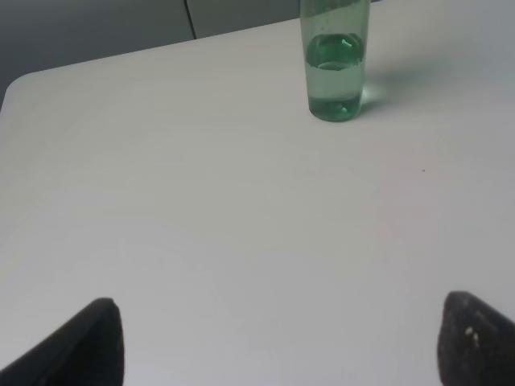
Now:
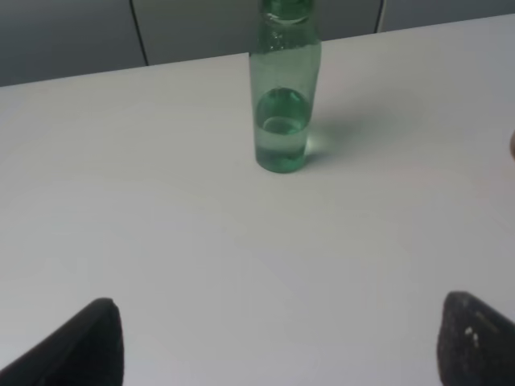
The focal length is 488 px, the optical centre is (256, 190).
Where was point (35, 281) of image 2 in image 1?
[91, 229]
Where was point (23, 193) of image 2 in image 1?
[81, 153]
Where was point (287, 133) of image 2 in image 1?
[341, 69]
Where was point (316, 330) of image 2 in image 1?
[382, 265]
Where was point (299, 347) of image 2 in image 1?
[364, 281]
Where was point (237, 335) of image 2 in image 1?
[296, 271]
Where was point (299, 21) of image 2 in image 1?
out of view
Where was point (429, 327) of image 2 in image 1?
[511, 258]
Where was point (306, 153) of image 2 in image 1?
[362, 102]
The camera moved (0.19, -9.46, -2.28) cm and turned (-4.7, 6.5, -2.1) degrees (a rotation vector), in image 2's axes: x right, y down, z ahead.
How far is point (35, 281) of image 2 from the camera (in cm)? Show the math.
Match in image 1: (91, 229)
Lens distortion: small
With the camera's turn undone = (91, 229) rotated by (4.7, -6.5, 2.1) degrees = (26, 182)
Disparity in y = 182 - 281 = -99 px
Pixels from centre = 182 - 190 = -8 px
Depth = (focal length · move down - pixels from centre · move ahead) / disparity = (488 · (-9.46) - (-8) · (-2.28)) / (-99) = (-4616.48 - 18.24) / (-99) = -4634.72 / (-99) = 46.8 cm
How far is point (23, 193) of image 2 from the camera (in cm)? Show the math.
Match in image 1: (81, 153)
Lens distortion: small
With the camera's turn undone = (81, 153) rotated by (4.7, -6.5, 2.1) degrees = (16, 102)
Disparity in y = 102 - 193 = -91 px
Pixels from centre = 102 - 190 = -88 px
Depth = (focal length · move down - pixels from centre · move ahead) / disparity = (488 · (-9.46) - (-88) · (-2.28)) / (-91) = (-4616.48 - 200.64) / (-91) = -4817.12 / (-91) = 52.9 cm
